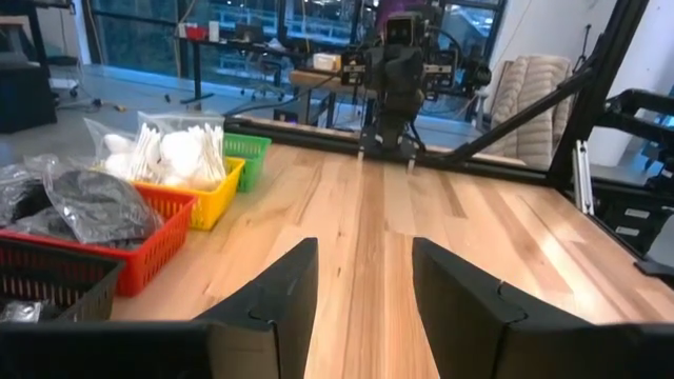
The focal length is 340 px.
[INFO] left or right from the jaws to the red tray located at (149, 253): Left
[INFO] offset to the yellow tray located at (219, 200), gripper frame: 15.5 centimetres left, 9.4 centimetres down and 28.5 centimetres forward
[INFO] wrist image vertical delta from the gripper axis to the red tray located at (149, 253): 9.5 centimetres down
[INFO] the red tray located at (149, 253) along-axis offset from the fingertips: 16.1 centimetres
